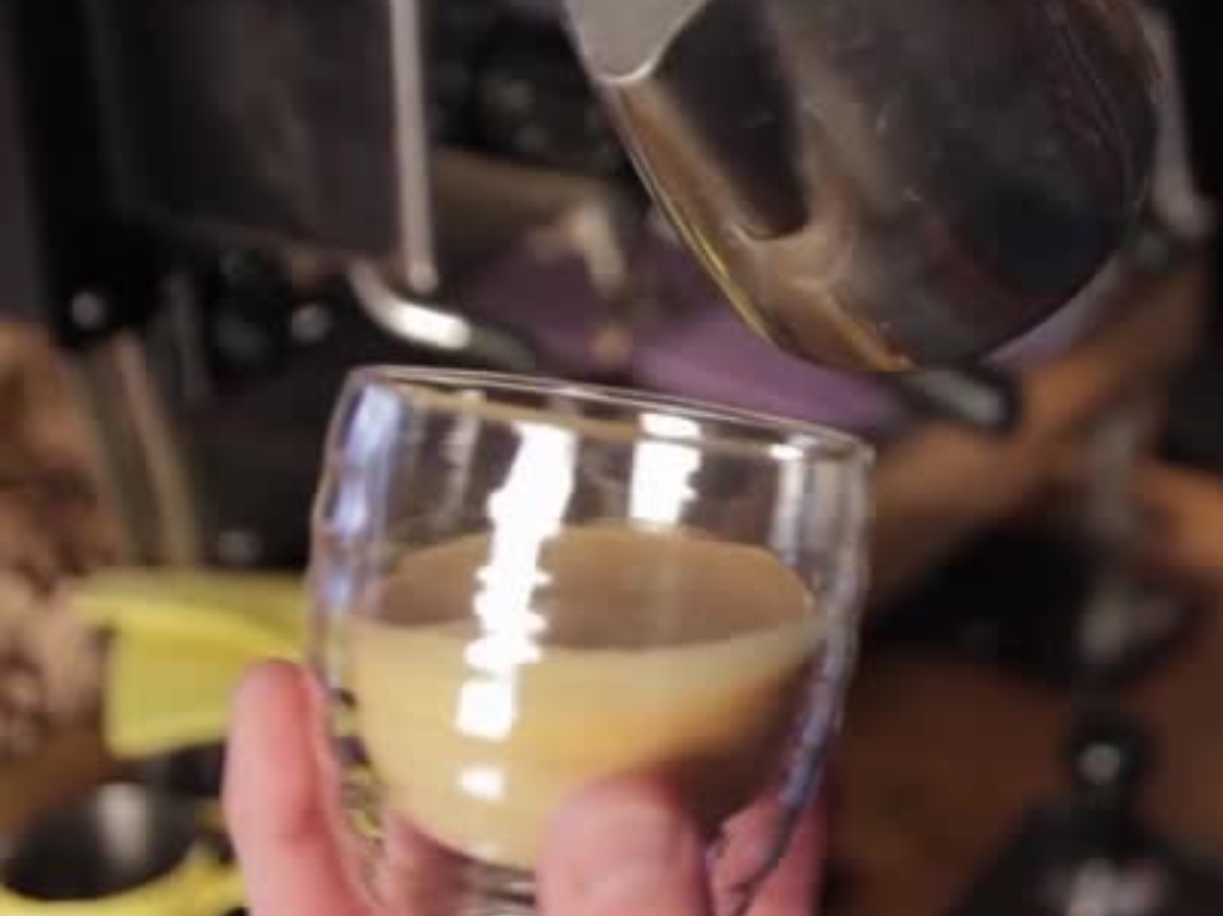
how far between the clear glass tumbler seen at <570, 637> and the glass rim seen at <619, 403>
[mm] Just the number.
64
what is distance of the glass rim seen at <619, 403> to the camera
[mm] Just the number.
480
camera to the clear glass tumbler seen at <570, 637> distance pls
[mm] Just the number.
425
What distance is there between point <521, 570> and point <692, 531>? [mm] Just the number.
32
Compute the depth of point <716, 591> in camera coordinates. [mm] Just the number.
446
